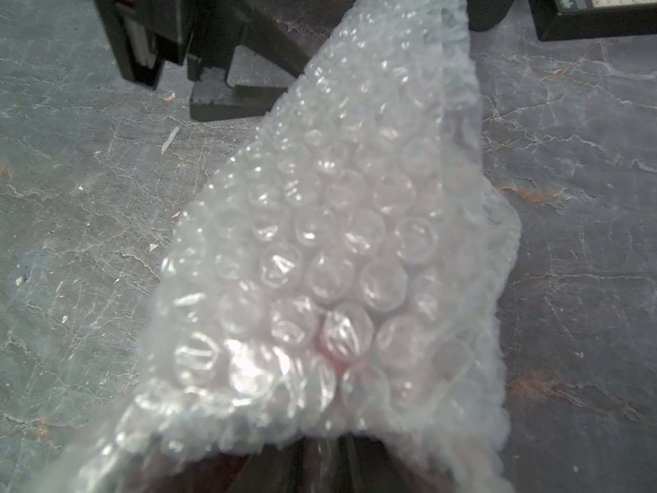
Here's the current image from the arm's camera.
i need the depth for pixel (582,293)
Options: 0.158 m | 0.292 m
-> 0.158 m
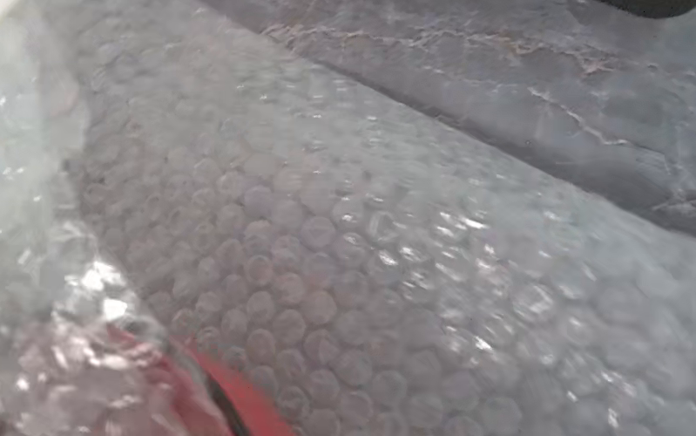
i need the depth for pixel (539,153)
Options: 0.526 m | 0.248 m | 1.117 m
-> 0.248 m
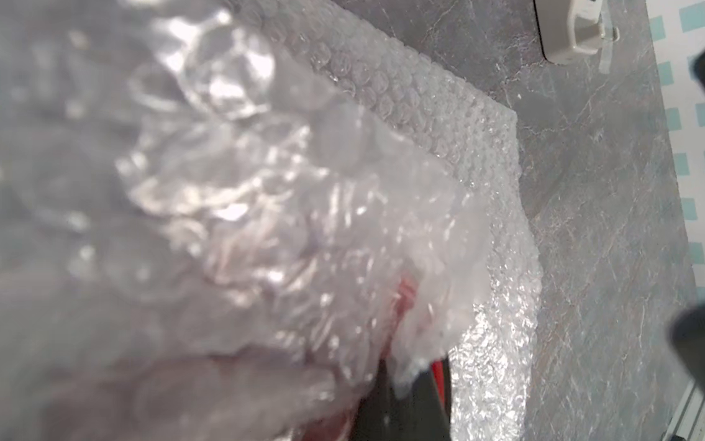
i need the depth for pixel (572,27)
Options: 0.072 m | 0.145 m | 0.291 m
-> 0.291 m
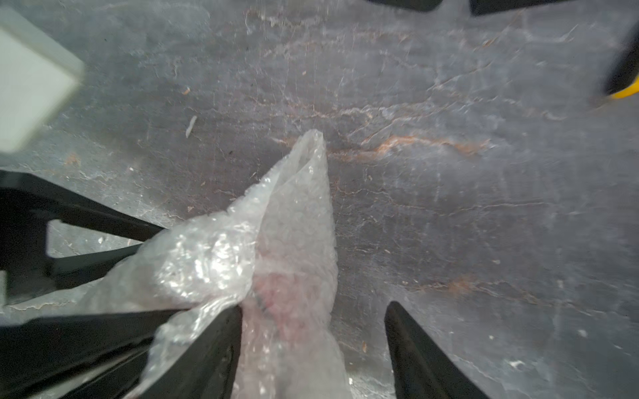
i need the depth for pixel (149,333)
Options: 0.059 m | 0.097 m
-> 0.097 m
